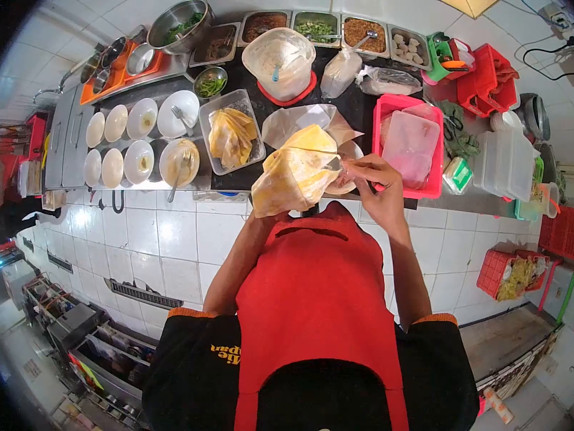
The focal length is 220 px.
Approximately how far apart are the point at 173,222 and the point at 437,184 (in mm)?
1823

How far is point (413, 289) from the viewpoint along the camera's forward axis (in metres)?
0.365

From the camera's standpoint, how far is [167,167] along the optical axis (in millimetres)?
669

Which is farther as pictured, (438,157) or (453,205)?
(453,205)

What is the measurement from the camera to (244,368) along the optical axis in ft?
0.664

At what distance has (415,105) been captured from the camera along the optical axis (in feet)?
1.733

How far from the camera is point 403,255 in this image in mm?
355

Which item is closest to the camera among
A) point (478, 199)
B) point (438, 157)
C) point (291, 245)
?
point (291, 245)

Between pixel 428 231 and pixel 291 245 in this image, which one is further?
pixel 428 231

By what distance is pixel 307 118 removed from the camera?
61.4cm

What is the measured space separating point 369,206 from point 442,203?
53.7 cm

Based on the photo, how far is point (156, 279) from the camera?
1742 millimetres

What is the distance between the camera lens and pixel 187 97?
0.614 meters

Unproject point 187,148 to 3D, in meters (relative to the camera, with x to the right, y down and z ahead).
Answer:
(-0.334, -0.222, 0.660)

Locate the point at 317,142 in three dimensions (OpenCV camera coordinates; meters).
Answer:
(0.050, -0.122, 0.353)

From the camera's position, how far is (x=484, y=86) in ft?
1.437

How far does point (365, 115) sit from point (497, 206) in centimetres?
74.1

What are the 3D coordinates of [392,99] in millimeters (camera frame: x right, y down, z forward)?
(303, -346, 530)

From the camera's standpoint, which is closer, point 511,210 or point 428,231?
point 511,210

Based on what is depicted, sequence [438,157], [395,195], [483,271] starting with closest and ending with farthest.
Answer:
[395,195], [438,157], [483,271]

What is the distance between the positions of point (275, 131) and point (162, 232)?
60.98 inches

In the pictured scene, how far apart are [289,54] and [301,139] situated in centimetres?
36.0

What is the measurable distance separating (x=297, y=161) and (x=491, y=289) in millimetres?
2218
